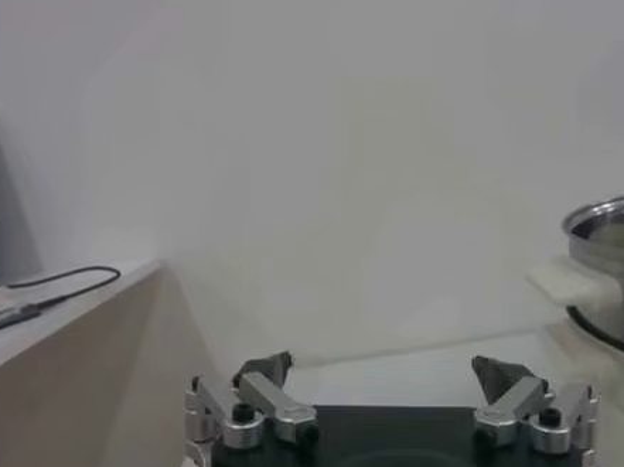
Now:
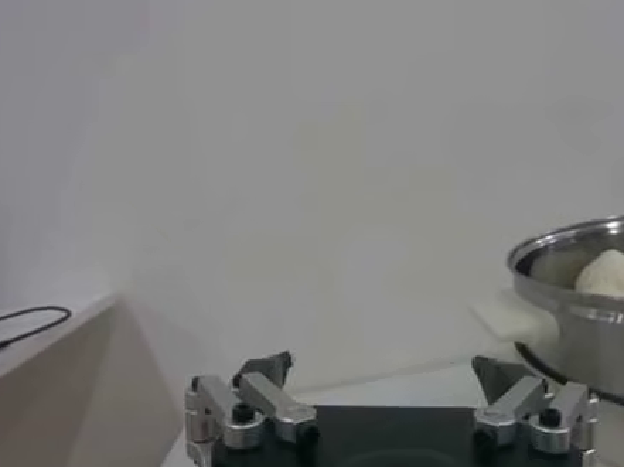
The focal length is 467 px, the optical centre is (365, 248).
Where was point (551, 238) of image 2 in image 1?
[608, 206]
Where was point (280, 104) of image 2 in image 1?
[324, 68]
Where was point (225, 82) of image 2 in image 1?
[269, 46]
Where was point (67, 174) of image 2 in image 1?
[115, 139]
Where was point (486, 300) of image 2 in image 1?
[538, 265]
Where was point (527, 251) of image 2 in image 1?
[583, 218]
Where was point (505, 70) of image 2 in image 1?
[559, 32]
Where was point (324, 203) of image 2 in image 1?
[367, 170]
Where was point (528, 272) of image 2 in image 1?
[586, 236]
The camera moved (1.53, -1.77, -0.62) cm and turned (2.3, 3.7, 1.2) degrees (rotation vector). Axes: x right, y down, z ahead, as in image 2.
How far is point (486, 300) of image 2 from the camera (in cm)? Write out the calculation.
Same point in image 1: (538, 265)
Lens distortion: small
Corrected for the turn = (538, 265) rotated by (-2.3, -3.7, -1.2) degrees = (505, 280)
Disparity in y = 280 - 300 = -20 px
Pixels from centre = 280 - 248 = 32 px
Depth = (focal length * move down - pixels from centre * move ahead) / disparity = (467 * (-1.77) - 32 * (-0.62)) / (-20) = (-826.59 - (-19.84)) / (-20) = -806.75 / (-20) = 40.3 cm
